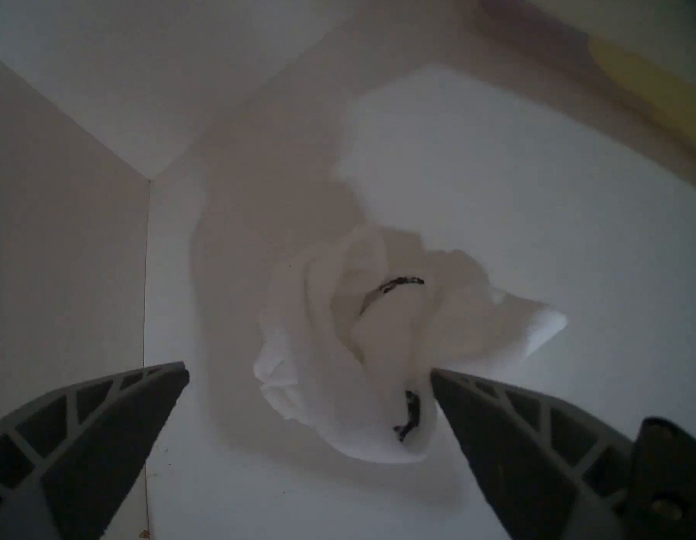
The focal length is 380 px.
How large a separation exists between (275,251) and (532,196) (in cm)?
16.5

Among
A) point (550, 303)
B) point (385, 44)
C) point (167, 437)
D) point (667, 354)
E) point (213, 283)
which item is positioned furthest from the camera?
point (385, 44)

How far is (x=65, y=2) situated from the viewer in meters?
0.273

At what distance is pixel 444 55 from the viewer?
0.279 meters

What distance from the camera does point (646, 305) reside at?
0.467 feet

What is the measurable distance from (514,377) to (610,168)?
4.43 inches

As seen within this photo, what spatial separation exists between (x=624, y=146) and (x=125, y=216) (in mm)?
411

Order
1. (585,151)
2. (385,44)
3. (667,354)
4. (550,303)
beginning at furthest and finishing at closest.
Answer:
(385,44), (585,151), (550,303), (667,354)

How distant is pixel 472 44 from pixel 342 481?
30.0 centimetres

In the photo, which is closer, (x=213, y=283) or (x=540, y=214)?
(x=540, y=214)

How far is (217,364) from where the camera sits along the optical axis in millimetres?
239

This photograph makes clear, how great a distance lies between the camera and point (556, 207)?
181mm

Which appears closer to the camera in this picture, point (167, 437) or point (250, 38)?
point (167, 437)

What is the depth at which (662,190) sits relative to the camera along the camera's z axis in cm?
15.8

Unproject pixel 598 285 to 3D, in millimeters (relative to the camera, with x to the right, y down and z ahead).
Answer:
(106, 7, 156)

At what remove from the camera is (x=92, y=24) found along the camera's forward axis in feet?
0.975

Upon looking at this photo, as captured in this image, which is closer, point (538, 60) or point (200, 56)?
point (538, 60)

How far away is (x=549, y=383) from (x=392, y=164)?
0.530 feet

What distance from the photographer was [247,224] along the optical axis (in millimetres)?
297

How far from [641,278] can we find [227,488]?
0.731 feet

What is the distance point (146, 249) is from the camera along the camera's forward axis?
367 millimetres

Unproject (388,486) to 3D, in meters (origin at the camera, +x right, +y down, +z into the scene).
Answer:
(0.019, 0.093, 0.157)

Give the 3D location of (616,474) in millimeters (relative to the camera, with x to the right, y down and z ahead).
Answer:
(49, 36, 61)
